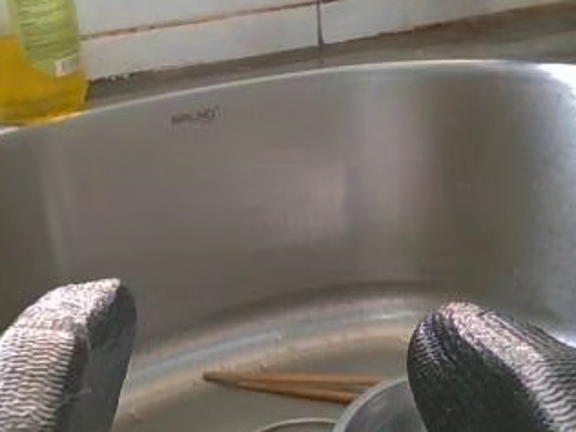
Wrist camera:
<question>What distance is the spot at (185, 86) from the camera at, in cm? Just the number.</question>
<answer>48.0</answer>
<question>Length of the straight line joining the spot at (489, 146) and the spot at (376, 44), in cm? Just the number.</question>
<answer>11.8</answer>
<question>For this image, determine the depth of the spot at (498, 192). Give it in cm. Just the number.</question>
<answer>49.3</answer>
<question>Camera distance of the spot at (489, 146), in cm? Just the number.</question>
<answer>48.8</answer>
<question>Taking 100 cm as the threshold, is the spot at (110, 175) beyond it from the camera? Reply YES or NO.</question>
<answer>NO</answer>
